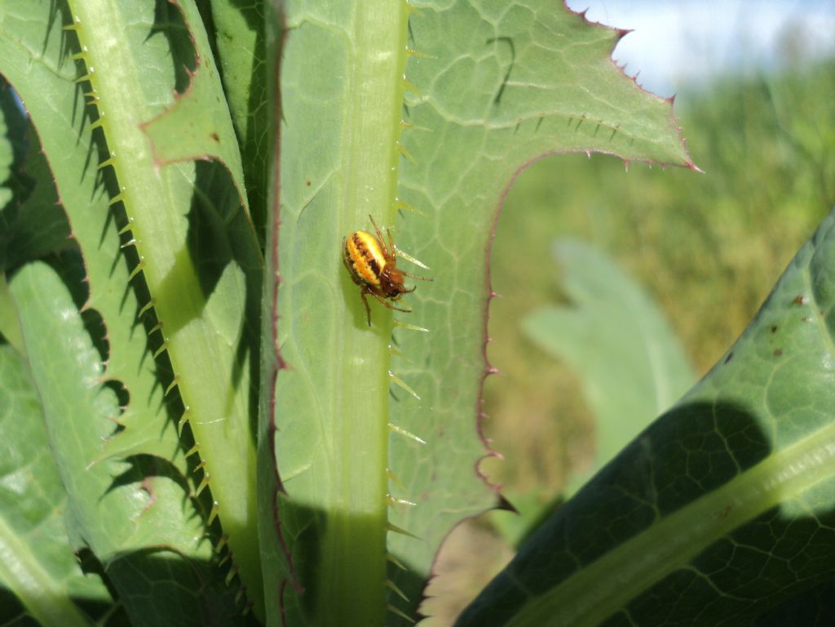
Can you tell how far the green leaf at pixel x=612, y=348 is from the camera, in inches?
approximately 9.7 in
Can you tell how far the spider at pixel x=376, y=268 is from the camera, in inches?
approximately 4.4 in
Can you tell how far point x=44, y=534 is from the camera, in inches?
approximately 5.2 in
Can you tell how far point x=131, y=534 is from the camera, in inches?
approximately 4.7 in
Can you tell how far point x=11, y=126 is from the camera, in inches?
approximately 5.2 in
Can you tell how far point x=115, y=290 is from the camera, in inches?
approximately 4.5 in
